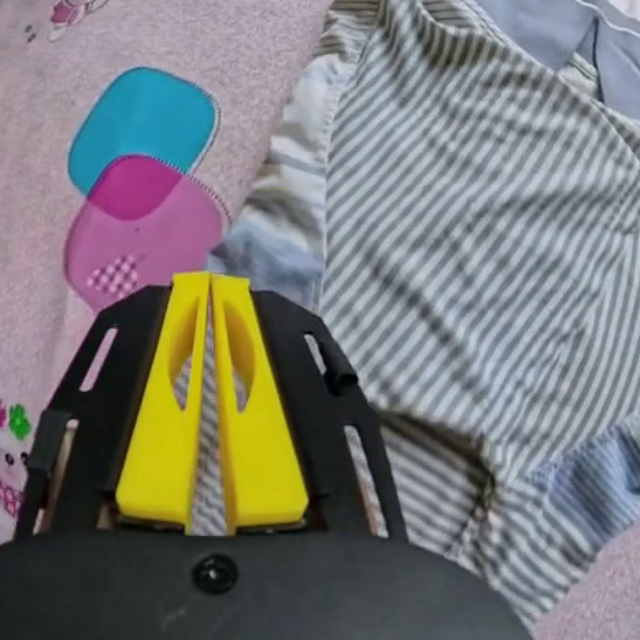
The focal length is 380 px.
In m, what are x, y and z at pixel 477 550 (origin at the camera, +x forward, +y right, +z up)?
(0.197, 0.096, -0.129)

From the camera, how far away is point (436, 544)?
0.21 metres

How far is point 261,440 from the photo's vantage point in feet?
0.24

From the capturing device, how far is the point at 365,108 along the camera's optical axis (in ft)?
0.72

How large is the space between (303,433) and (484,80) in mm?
230

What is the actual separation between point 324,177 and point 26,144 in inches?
12.12

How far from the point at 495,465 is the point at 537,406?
3.8 centimetres

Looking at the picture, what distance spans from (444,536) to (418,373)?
3.97 inches

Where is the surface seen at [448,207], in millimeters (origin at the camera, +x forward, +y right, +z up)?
(200, 71, 57)

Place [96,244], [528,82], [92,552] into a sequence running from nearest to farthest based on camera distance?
[92,552], [528,82], [96,244]

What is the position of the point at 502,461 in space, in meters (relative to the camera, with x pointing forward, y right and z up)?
(0.196, 0.101, -0.075)

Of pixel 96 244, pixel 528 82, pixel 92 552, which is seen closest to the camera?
pixel 92 552

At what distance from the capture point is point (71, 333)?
10.14 inches

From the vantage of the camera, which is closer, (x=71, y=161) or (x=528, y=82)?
(x=528, y=82)

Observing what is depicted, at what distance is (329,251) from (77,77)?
1.012 feet

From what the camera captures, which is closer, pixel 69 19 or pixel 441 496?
pixel 441 496

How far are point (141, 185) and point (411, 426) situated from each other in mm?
245

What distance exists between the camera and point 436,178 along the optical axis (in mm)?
206

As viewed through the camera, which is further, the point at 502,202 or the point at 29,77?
the point at 29,77

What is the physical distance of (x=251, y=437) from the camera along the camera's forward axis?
7.3 cm

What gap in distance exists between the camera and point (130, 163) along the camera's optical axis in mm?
257

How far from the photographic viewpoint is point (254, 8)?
0.25 m

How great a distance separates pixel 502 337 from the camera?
7.80 inches
